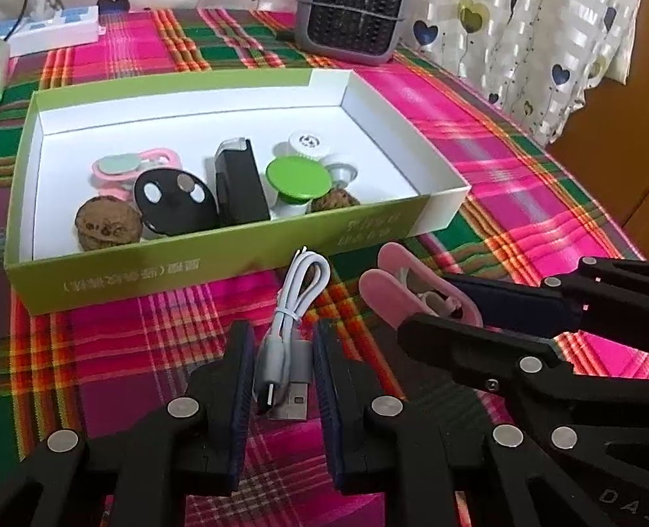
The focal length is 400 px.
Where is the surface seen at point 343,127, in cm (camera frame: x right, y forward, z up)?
(1.6, 29.4, 10.5)

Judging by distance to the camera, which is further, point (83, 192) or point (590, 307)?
point (83, 192)

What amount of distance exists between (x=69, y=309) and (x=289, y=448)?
0.11 meters

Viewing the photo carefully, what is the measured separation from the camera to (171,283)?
16.5cm

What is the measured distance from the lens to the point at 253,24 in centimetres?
44.1

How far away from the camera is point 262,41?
0.40 metres

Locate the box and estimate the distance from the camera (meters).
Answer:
[179, 264], 0.156 meters

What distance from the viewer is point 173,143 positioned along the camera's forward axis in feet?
0.77

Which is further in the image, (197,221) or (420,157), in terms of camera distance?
(420,157)

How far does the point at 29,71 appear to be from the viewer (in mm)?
260

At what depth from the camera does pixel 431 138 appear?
32.7 cm

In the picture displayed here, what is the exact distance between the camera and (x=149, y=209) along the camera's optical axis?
16.6cm

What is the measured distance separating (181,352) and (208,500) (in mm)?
62

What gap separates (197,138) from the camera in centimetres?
24.3

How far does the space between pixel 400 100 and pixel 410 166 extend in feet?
0.46

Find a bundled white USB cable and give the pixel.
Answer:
(276, 355)

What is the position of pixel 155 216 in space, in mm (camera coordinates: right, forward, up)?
(-76, 167, 21)

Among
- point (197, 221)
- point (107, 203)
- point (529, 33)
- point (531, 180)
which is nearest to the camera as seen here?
point (107, 203)

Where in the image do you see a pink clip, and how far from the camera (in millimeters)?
[388,288], 140 millimeters

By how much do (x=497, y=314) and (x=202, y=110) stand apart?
23.1 cm
